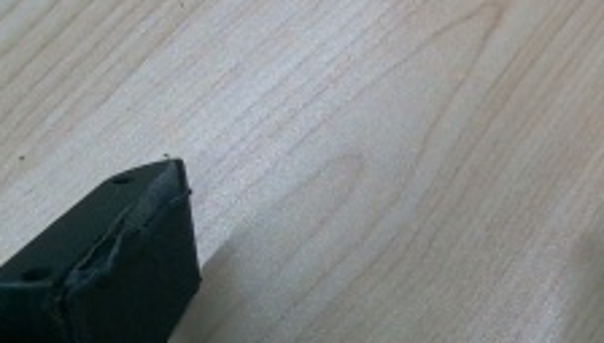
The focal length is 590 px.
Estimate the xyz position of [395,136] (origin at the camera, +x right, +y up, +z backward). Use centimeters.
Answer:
(1.8, 0.7, -11.2)

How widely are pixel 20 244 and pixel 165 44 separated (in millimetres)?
48

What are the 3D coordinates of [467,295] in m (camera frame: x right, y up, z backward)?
(0.028, -0.021, -0.096)

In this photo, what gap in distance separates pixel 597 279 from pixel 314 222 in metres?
0.05

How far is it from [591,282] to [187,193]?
6.8 centimetres

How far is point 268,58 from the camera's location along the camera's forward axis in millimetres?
124

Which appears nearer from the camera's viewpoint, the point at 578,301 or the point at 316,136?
the point at 578,301

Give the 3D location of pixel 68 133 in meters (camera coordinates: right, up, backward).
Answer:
(-0.044, 0.007, -0.120)

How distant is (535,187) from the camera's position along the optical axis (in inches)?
4.07

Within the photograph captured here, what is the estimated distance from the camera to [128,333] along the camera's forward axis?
0.235ft

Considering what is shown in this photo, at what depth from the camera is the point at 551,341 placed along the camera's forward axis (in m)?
0.09

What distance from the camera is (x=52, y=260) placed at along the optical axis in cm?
6.5

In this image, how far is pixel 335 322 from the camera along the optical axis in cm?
9.6

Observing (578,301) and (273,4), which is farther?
(273,4)

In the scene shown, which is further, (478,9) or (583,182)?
(478,9)

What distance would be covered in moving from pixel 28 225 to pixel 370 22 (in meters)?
0.08

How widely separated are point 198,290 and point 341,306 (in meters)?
0.02

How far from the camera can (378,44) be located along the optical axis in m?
0.12

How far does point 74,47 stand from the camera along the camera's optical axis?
0.426ft

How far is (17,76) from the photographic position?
12.7cm
